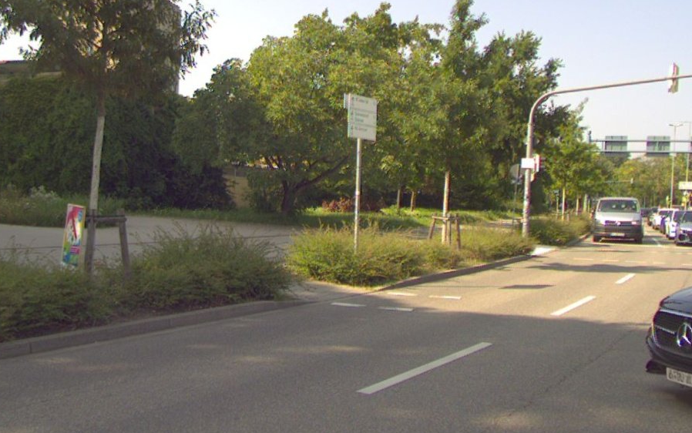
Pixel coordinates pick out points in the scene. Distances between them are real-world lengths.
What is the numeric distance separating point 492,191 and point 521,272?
58.9m

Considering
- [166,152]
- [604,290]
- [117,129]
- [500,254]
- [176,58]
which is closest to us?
[176,58]

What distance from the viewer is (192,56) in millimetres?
9023

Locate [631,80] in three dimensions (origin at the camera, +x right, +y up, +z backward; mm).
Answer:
(9013, 4246, -26844)

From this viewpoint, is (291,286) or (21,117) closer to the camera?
(291,286)

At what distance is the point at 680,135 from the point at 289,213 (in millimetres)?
50515

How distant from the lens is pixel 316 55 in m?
28.6

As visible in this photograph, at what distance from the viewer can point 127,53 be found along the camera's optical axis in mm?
8523

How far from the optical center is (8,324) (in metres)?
7.18

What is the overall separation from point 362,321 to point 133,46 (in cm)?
421

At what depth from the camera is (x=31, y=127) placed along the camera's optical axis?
107ft

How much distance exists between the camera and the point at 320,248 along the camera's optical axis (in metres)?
14.3

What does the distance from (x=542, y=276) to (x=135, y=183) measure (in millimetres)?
21572

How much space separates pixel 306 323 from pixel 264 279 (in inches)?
72.5

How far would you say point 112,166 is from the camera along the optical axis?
31452mm

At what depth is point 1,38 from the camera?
7579 mm

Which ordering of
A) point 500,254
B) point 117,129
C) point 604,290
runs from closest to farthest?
point 604,290, point 500,254, point 117,129

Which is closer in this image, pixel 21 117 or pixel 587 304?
pixel 587 304

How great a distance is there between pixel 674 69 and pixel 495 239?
31.1 ft

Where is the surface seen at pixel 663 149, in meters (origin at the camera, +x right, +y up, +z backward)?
(26.65, 5.61, -72.04)

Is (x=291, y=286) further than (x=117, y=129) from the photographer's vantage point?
No

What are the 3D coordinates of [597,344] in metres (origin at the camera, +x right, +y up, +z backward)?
(2.61, -1.31, -8.81)

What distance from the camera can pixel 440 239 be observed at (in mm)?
17790
